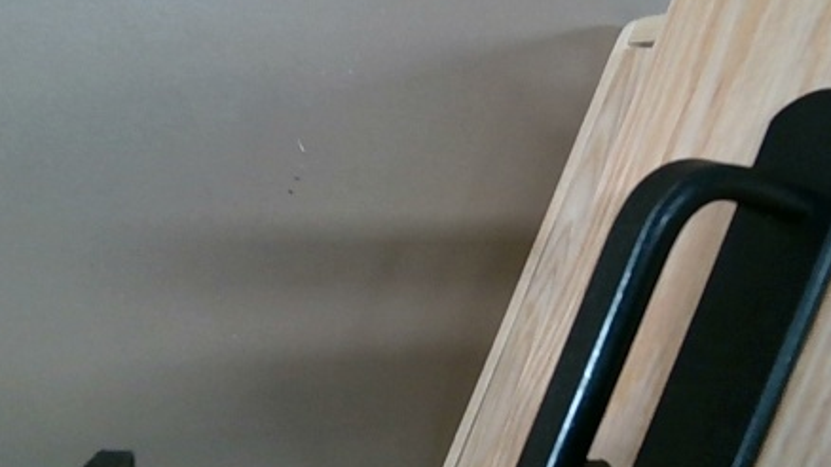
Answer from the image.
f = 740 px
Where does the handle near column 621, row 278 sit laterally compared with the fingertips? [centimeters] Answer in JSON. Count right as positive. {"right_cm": 5.4}
